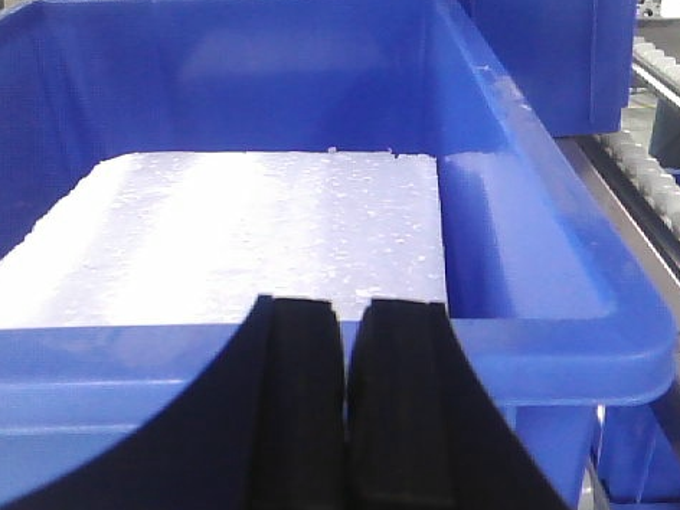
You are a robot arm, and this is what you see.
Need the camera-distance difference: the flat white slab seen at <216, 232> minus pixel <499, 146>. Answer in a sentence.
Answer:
Behind pixel <499, 146>, at a greater camera distance, sits the flat white slab seen at <216, 232>, by 112mm.
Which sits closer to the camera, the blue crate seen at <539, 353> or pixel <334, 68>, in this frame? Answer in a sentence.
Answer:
Looking at the blue crate seen at <539, 353> and pixel <334, 68>, what sits nearer the lens is the blue crate seen at <539, 353>.
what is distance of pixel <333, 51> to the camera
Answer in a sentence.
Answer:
From where the picture was taken, pixel <333, 51> is about 584mm away.
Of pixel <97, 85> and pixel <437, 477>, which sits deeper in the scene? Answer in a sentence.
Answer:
Measured from the camera, the farther of pixel <97, 85> and pixel <437, 477> is pixel <97, 85>.
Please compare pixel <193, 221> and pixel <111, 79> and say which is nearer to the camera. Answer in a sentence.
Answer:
When pixel <193, 221> and pixel <111, 79> are compared by distance to the camera, the closer is pixel <193, 221>.
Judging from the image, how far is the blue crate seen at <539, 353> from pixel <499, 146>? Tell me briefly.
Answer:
Straight-line distance, the blue crate seen at <539, 353> to pixel <499, 146>: 150mm.
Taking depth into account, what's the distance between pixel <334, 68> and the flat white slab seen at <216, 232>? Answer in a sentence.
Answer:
The 3D distance between pixel <334, 68> and the flat white slab seen at <216, 232> comes to 243mm.
